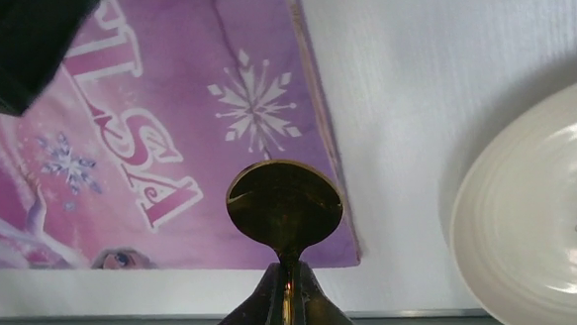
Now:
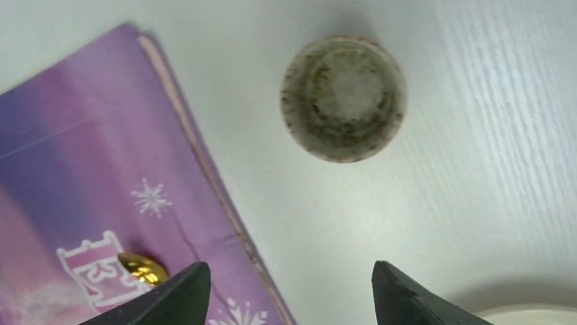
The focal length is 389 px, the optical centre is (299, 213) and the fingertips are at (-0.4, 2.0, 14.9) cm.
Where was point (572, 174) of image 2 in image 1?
out of view
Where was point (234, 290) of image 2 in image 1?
[250, 37]
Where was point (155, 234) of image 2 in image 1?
out of view
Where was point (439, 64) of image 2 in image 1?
out of view
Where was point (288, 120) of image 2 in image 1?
out of view
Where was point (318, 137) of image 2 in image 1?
out of view
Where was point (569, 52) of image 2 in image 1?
out of view
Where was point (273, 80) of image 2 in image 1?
out of view
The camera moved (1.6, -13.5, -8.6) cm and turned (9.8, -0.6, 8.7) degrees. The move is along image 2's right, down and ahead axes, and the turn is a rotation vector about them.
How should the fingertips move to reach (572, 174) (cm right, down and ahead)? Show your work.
In image 1: out of view, so can't triangulate
Estimated depth ≈ 24.9 cm
Right of the camera ≈ 17.7 cm
Down from the camera ≈ -2.5 cm
From the fingertips = (right, down, depth) − fingertips = (17.7, -2.5, 24.9) − (-0.4, 2.0, 14.9) = (18.1, -4.5, 10.0) cm
If I closed now, would that point be between the fingertips? no
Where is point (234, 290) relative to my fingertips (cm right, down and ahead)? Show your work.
In image 1: (250, 37)
Lens distortion: small
Without the rotation = (250, 37) rotated by (-9.8, 0.6, -8.7) degrees = (237, 120)
Parallax in y = 120 − 290 = -170 px
Pixels from centre = 120 − 213 = -93 px
Depth = (focal length × move down − pixels from centre × move ahead) / parallax = (389 × (-13.5) − (-93) × (-8.6)) / (-170) = (-5251.5 − 799.8) / (-170) = -6051.3 / (-170) = 35.6 cm
Right of the camera = (x − centre x) × depth / focal length = (234 − 299) × 35.6 / 389 = -5.9 cm
Down from the camera = (y − centre y) × depth / focal length = (290 − 213) × 35.6 / 389 = 7.0 cm
From the fingertips = (right, down, depth) − fingertips = (-5.9, 7.0, 35.6) − (-0.4, 2.0, 14.9) = (-5.5, 5.0, 20.7) cm
If I closed now, would that point be between the fingertips? no
